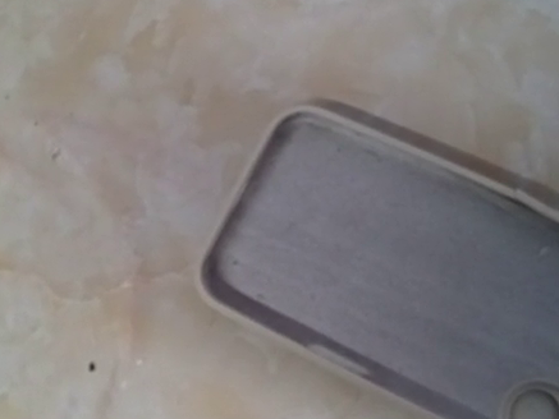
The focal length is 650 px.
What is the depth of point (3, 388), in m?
0.23
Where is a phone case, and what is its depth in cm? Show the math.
Pixel: (430, 272)
Edges: (402, 399), (511, 174)
Size in pixels = sqrt((511 - 402)^2 + (399 - 174)^2) = 250 px
True size: about 8.2 cm
Distance = focal length * true size / size in pixels = 650 * 8.2 / 250 = 21.3 cm
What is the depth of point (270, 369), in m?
0.21
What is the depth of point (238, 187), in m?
0.22
